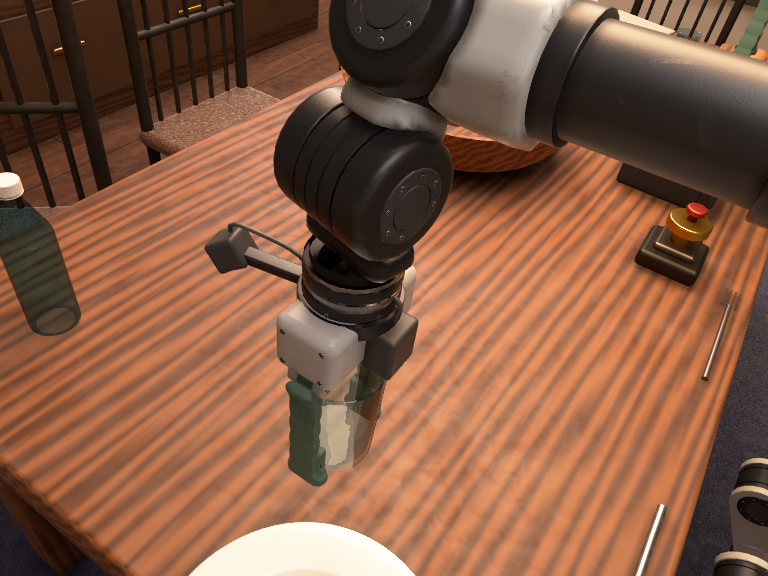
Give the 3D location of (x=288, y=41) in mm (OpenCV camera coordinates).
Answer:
(-553, -1427, 3555)

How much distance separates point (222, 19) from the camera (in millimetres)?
1870

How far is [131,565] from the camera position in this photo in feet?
2.142

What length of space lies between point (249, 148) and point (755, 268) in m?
1.019

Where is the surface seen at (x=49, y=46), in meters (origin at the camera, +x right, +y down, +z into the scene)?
(-1.291, -0.932, 2.370)

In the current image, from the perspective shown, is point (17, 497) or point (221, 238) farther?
point (17, 497)

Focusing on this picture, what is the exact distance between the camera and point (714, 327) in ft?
3.372

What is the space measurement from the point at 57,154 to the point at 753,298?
2488 mm

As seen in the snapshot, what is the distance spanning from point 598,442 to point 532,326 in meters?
0.217

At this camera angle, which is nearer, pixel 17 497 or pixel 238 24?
pixel 17 497

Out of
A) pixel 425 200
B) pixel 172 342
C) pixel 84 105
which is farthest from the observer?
pixel 84 105

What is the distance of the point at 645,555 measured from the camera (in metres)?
0.711

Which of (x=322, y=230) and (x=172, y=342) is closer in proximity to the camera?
(x=322, y=230)

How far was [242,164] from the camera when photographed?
1.227m

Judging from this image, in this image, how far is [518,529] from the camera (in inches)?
28.74

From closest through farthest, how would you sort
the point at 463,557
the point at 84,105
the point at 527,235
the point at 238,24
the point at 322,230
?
the point at 322,230 → the point at 463,557 → the point at 527,235 → the point at 84,105 → the point at 238,24

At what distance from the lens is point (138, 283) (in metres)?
0.956

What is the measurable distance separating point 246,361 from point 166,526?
24.8cm

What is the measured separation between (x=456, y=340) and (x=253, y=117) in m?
0.744

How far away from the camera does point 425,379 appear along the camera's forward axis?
0.880 meters

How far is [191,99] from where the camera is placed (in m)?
2.938

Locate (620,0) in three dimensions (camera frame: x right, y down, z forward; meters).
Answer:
(1.580, -1.920, 4.101)

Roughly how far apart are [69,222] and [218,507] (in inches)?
23.67
